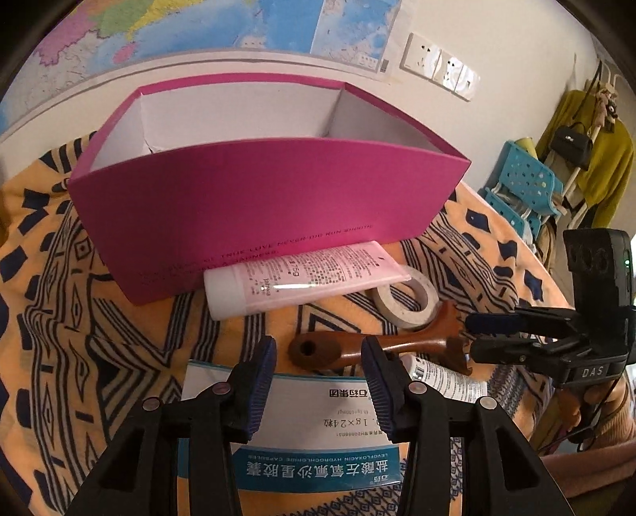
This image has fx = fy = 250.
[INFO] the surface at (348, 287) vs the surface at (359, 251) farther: the surface at (359, 251)
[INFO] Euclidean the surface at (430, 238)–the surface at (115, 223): 0.287 meters
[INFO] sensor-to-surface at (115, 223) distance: 0.086 meters
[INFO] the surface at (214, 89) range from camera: 0.216 meters
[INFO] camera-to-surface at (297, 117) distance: 0.306 meters
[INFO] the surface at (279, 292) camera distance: 0.145 meters
